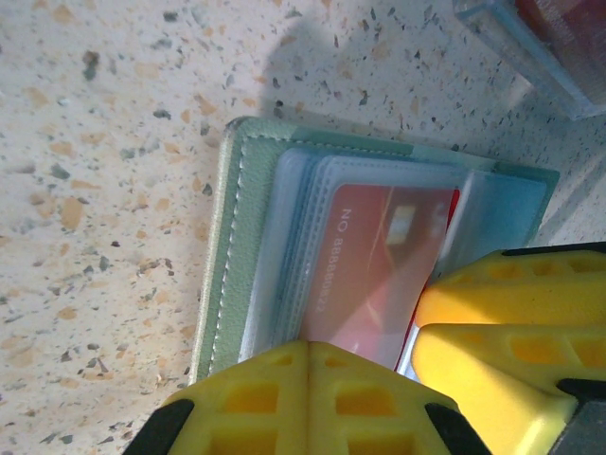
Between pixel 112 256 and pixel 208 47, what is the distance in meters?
0.043

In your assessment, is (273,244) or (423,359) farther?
(423,359)

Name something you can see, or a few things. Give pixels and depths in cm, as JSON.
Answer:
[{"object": "red credit card", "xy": [379, 257], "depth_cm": 9.8}]

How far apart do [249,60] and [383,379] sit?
2.64 inches

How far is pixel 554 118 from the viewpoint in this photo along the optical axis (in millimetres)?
152

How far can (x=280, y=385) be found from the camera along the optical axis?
7.0cm

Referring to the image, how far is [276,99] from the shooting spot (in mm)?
77

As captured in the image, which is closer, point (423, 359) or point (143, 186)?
point (143, 186)

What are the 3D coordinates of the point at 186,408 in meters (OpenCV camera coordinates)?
(-0.020, 0.031, 0.063)

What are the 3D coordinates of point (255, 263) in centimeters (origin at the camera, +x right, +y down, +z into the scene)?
(-1.0, 0.8, 8.0)

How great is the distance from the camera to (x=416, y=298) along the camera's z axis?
0.119m

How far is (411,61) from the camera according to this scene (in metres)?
0.095

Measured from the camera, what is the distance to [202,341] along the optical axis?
0.279 ft

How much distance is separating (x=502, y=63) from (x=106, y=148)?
4.67 inches

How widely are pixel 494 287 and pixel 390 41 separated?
79 millimetres

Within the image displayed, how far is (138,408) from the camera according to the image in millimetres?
86

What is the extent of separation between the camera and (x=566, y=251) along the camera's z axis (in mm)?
123

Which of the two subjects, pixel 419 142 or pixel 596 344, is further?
pixel 419 142
